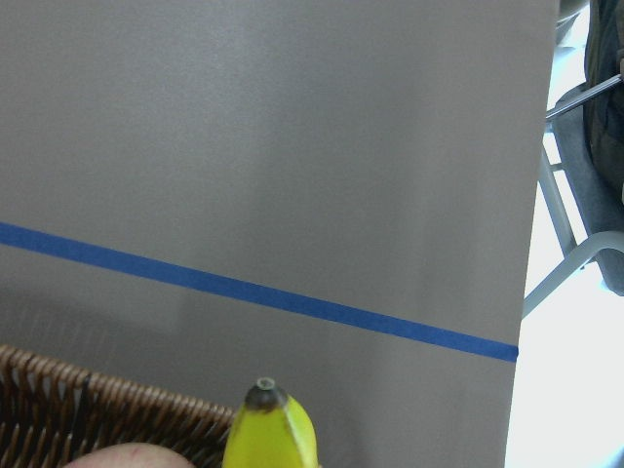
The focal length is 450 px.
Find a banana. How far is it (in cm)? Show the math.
Location: (271, 431)
Edge pixels: (233, 422), (311, 422)
Size in pixels = 311 − 233 = 78 px
True size ≈ 2.9 cm
Distance = focal length × true size ÷ size in pixels = 450 × 2.9 ÷ 78 = 16.7 cm
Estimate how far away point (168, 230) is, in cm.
24.1
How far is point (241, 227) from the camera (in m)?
0.251
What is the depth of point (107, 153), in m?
0.240
